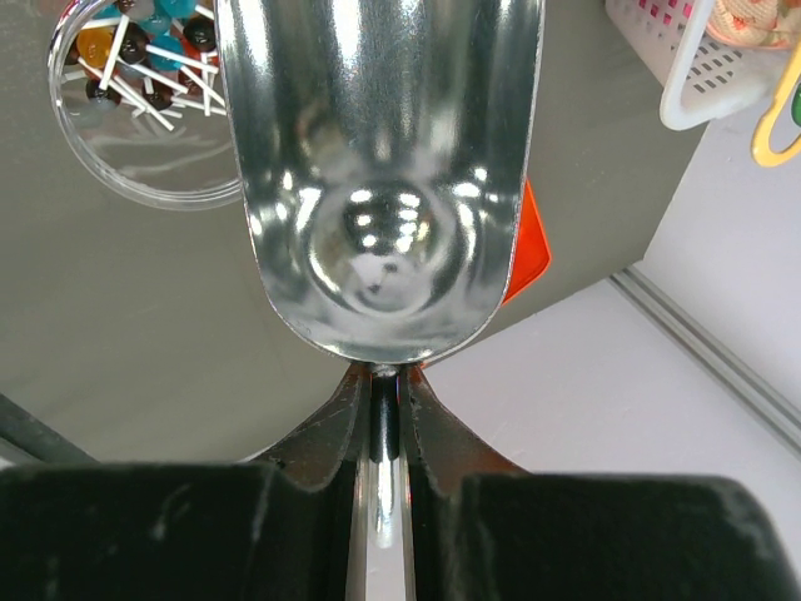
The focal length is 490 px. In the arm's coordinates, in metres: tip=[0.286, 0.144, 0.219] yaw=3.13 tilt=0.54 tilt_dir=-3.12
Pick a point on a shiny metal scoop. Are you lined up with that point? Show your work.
Shiny metal scoop: at (382, 113)
Where the gripper would land: (199, 95)
Gap right in the picture ≈ 0.005 m
Gap up in the picture ≈ 0.076 m (as if seen from straight overhead; perspective puts the point's pixel below the landing spot)
Picture right, in the arm's axes = (cos(yaw), sin(yaw)) = (cos(3.13), sin(3.13)) = (-1.000, 0.012)
Picture up, in the arm's axes = (-sin(yaw), cos(yaw)) = (-0.012, -1.000)
Move = gap right * picture right + gap up * picture up = 0.005 * (-1.000, 0.012) + 0.076 * (-0.012, -1.000) = (-0.006, -0.076) m
Goal = tip + move = (0.286, 0.144) + (-0.006, -0.076) = (0.280, 0.068) m
Length of the move = sqrt((-0.006)^2 + (-0.076)^2) = 0.076 m
Lined up (within 0.02 m)? 0.076 >= 0.02, so no
